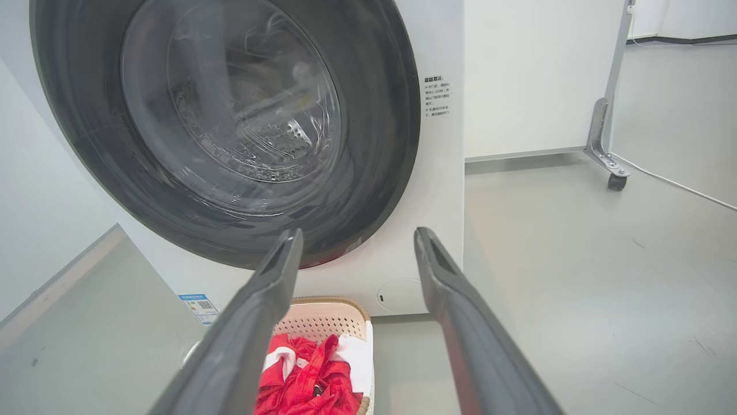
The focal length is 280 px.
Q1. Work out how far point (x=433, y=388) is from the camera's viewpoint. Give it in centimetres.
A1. About 51.8 centimetres.

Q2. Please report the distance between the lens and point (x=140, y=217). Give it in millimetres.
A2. About 458 millimetres.

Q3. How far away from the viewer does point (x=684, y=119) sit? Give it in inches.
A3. About 46.4 inches.

